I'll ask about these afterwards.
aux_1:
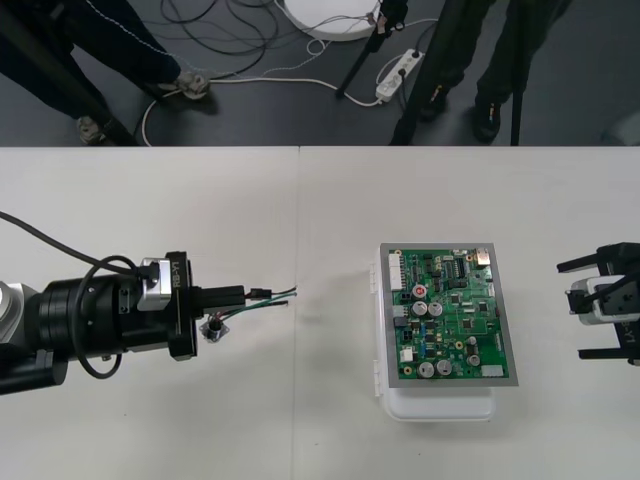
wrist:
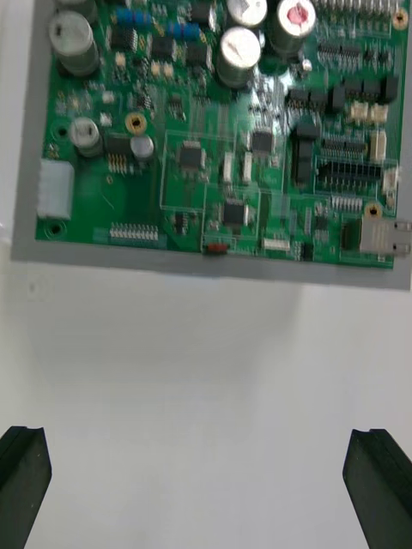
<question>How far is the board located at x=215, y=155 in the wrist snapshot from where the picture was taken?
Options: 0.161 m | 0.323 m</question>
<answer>0.161 m</answer>
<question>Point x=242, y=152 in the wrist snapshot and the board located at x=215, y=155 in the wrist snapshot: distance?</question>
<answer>0.013 m.</answer>
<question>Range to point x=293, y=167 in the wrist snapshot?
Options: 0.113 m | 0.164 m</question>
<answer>0.164 m</answer>
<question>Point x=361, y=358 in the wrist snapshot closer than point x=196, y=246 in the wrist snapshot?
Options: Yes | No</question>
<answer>No</answer>
